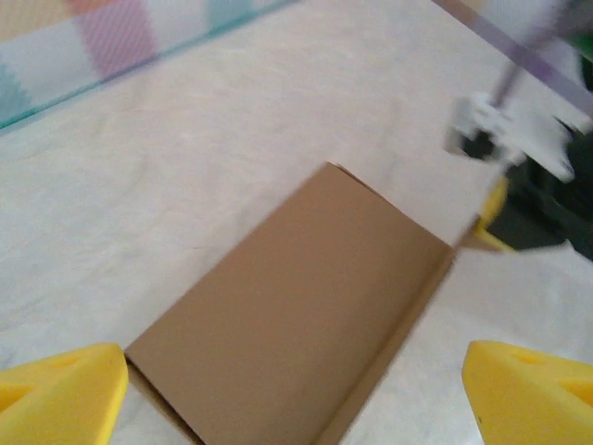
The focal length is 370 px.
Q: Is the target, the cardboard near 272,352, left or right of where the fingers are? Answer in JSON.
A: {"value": "left"}
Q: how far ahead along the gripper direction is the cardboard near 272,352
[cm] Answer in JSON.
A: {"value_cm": 15}
